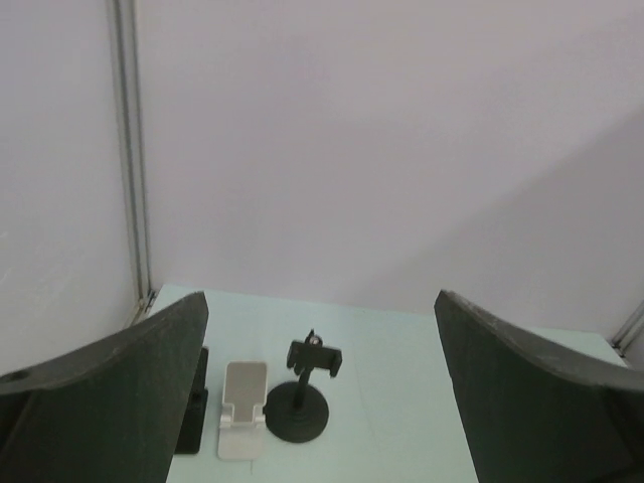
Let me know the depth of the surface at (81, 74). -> about 535 mm
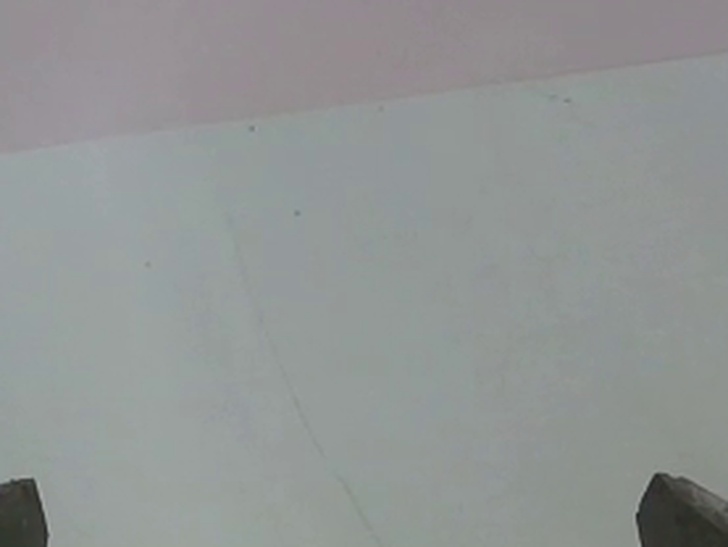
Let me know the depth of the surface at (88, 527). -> about 454 mm
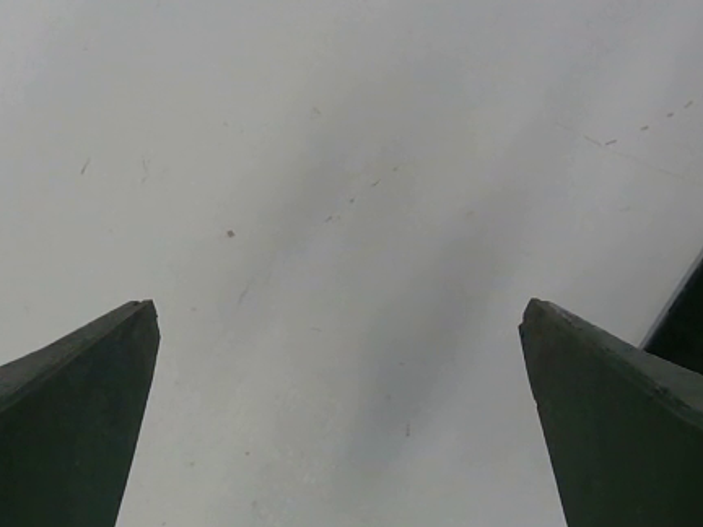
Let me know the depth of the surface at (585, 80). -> about 344 mm
